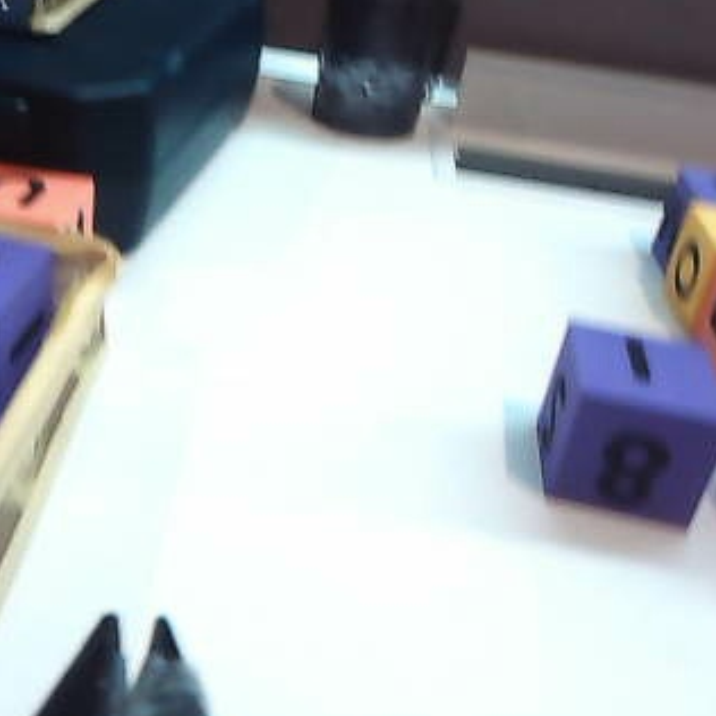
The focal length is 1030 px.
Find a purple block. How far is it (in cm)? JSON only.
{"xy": [633, 429], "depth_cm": 35.2}
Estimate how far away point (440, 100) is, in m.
0.750
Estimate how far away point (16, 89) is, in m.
0.446
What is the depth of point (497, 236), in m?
0.569
